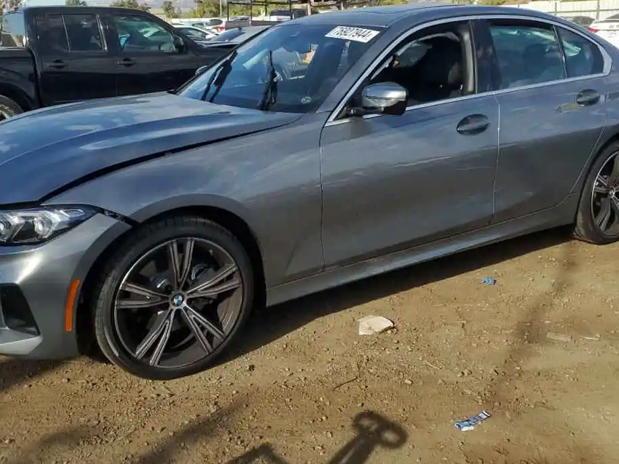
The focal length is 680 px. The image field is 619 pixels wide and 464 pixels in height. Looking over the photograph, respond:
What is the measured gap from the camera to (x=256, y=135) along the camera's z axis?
11.0 ft

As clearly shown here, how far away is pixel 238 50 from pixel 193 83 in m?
0.39

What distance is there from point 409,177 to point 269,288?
0.99 metres

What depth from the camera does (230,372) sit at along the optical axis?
337 cm

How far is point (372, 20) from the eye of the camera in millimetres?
4063

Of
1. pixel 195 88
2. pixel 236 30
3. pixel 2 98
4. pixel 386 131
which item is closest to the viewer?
pixel 386 131

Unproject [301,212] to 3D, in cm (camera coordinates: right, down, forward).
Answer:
(-4, -10, 342)

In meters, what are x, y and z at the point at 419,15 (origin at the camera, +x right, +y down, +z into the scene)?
(0.66, -1.30, 4.03)

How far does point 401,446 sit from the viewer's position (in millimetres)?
2812

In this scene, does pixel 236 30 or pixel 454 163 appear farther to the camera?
pixel 236 30

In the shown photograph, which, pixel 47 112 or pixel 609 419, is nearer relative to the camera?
pixel 609 419

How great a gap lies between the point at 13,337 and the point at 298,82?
2001 millimetres

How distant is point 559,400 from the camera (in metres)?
3.14

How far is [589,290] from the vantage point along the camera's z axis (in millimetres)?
4331

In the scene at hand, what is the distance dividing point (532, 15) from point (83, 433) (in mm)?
3791

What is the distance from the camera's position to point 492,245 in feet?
16.9

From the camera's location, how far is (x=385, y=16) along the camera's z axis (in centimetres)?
406

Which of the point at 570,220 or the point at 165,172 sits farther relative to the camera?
the point at 570,220

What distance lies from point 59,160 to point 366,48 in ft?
5.82

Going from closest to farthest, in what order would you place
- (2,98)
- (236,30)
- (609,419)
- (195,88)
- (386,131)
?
1. (609,419)
2. (386,131)
3. (195,88)
4. (2,98)
5. (236,30)

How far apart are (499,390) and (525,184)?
161 cm

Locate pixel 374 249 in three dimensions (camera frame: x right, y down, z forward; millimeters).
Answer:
(361, 97, 3776)

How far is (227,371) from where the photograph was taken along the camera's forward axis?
3386 mm
